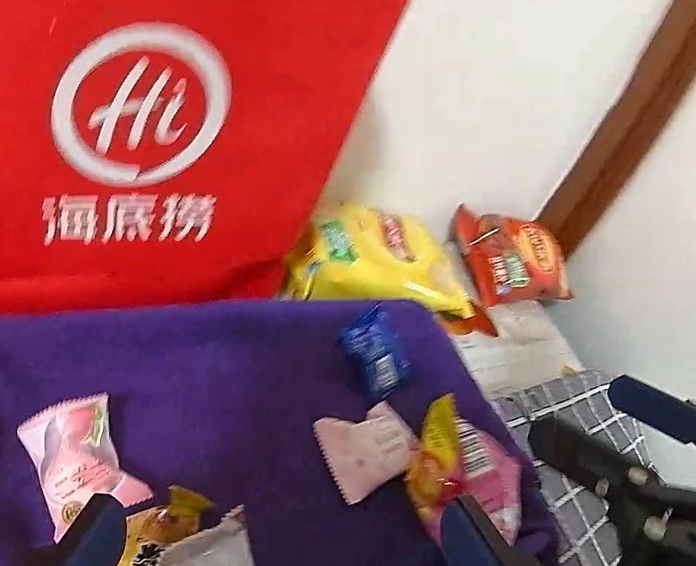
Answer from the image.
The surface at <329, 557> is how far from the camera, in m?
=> 0.215
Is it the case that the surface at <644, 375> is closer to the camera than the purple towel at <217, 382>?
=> nope
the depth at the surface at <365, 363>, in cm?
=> 31.4
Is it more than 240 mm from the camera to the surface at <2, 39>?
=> nope
